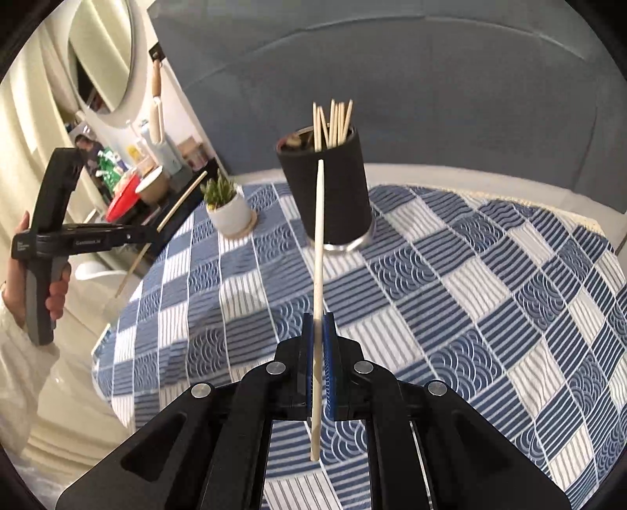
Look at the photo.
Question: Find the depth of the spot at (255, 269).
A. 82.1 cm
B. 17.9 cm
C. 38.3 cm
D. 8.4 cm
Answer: C.

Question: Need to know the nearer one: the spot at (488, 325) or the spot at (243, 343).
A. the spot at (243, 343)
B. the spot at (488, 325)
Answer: B.

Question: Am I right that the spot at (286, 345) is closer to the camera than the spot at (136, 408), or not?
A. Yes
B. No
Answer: A.

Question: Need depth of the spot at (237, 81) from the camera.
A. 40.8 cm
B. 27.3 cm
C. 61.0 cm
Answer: A.

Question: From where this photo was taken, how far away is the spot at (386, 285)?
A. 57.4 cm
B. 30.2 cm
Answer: B.

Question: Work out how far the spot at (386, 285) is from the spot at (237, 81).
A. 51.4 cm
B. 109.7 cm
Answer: A.

